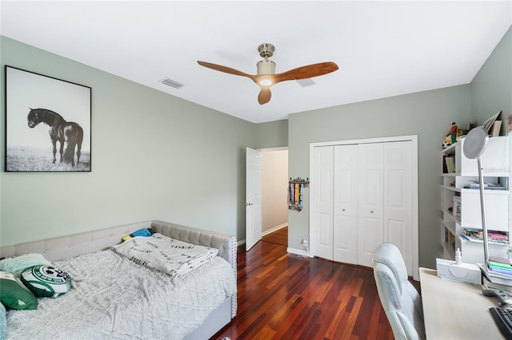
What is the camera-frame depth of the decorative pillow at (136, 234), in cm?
266.3
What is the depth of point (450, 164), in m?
2.457
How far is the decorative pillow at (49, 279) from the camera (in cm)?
154.1
